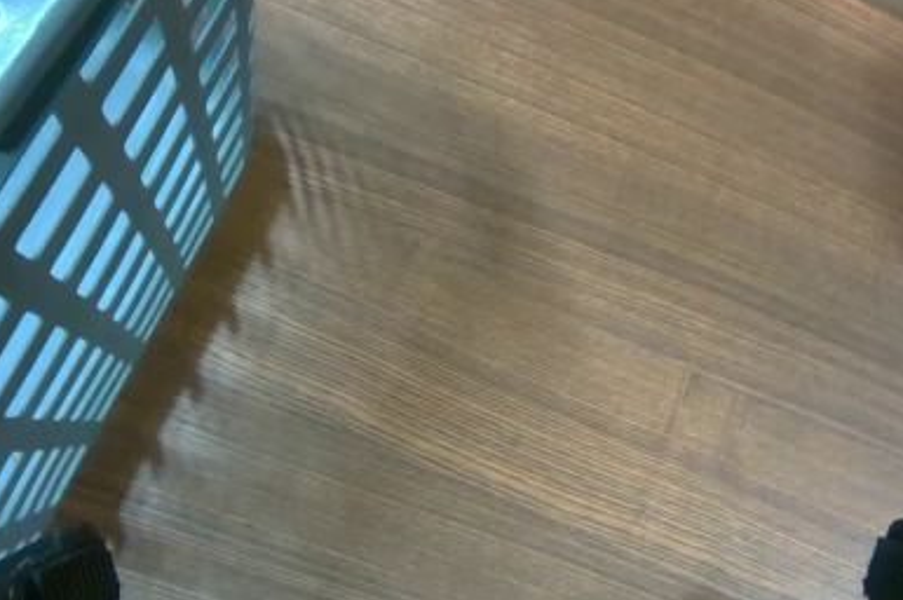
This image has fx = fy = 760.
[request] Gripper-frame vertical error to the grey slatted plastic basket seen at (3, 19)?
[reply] It's 5.9 centimeters up in the gripper's frame.
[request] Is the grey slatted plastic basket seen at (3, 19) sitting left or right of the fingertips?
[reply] Hmm, left.
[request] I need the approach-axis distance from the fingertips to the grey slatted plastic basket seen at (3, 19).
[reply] It's 5.5 centimeters.
